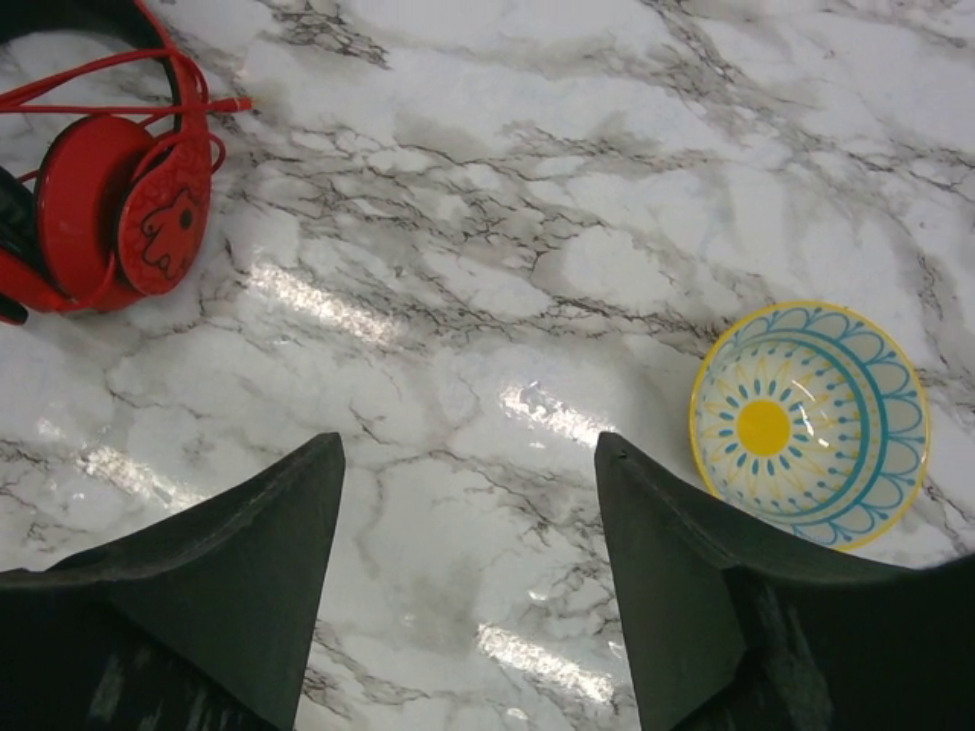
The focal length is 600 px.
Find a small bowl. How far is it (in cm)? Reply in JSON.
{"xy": [811, 433], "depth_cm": 33.1}
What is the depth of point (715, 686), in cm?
7.2
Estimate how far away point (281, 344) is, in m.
0.32
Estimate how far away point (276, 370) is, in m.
0.32
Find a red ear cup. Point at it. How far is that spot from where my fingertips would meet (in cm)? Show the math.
Where the fingertips would meet: at (467, 448), depth: about 14.9 cm
Red ear cup: at (93, 159), depth: about 24.0 cm
Forward = object depth - fingertip depth = 24.0 - 14.9 = 9.1 cm
Right of the fingertips: about -15.5 cm
Down from the fingertips: about -10.5 cm
Total distance = sqrt(forward^2 + right^2 + down^2) = sqrt(9.1^2 + (-15.5)^2 + (-10.5)^2) = 20.8 cm
